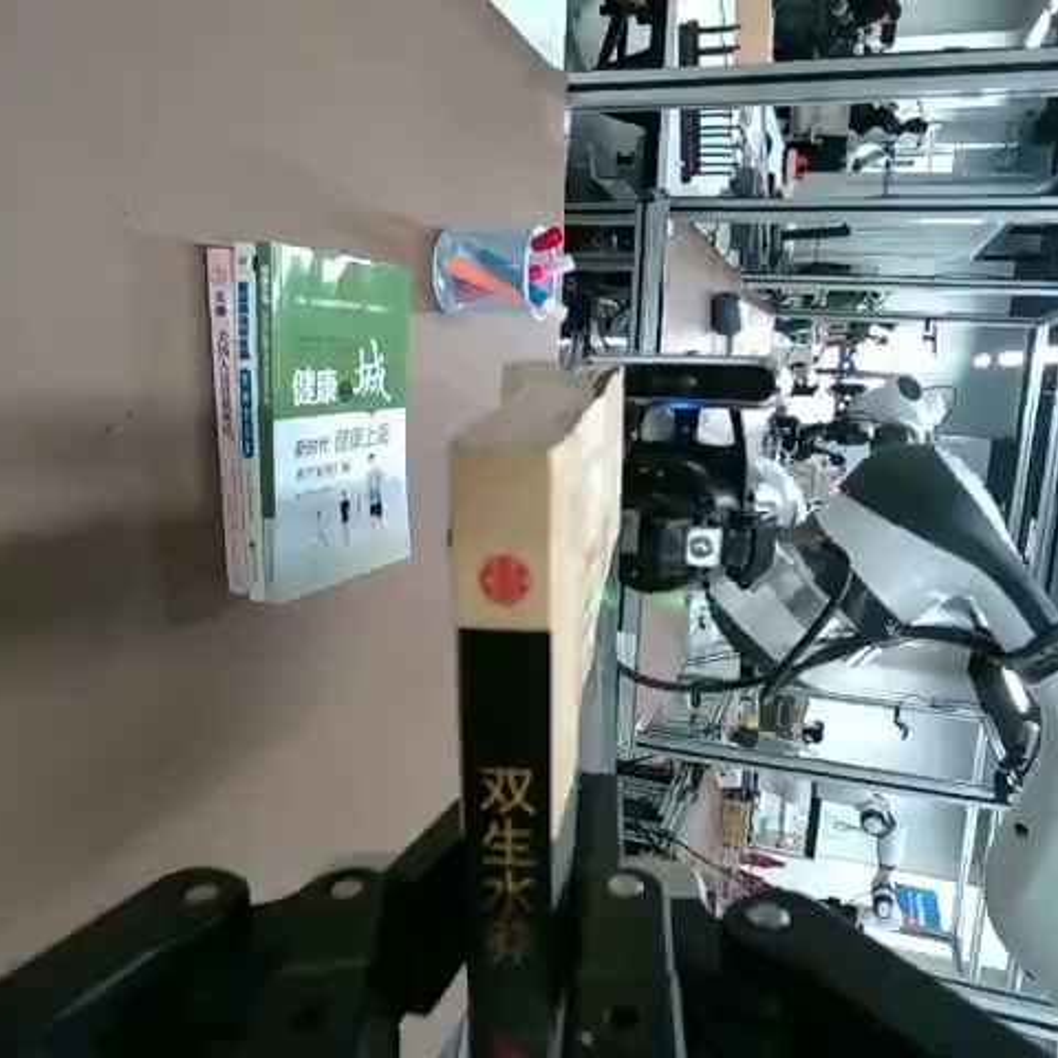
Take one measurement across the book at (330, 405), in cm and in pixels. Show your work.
Real size: about 23.9 cm
Edge pixels: (329, 585), (332, 250)
Size in the image = sqrt((332 - 329)^2 + (585 - 250)^2) = 335 px
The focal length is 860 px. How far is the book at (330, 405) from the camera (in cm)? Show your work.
Distance = focal length * real size / size in the image = 860 * 23.9 / 335 = 61.4 cm
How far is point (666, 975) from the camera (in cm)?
8.6
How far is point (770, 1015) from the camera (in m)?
0.099
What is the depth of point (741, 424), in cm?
44.7
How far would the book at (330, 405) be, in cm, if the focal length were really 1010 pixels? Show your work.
Distance = focal length * real size / size in the image = 1010 * 23.9 / 335 = 72.1 cm
